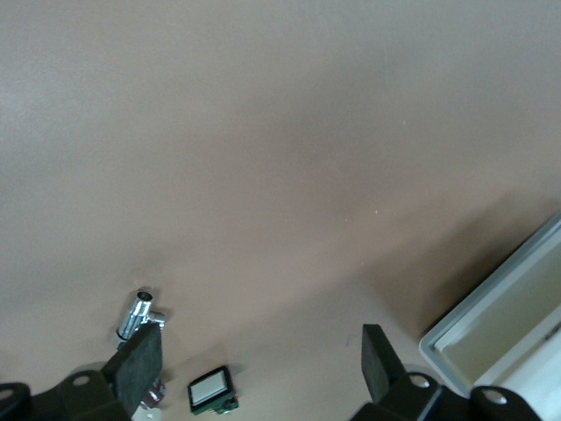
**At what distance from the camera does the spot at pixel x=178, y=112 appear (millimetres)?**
272 mm

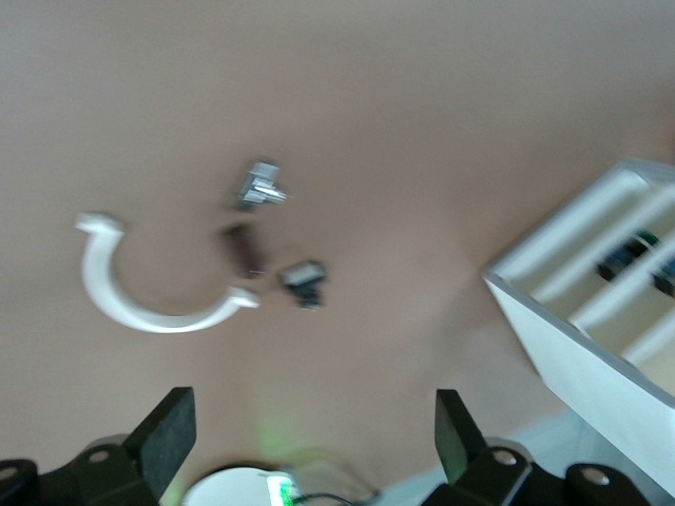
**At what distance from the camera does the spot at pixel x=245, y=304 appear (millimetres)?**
502 mm

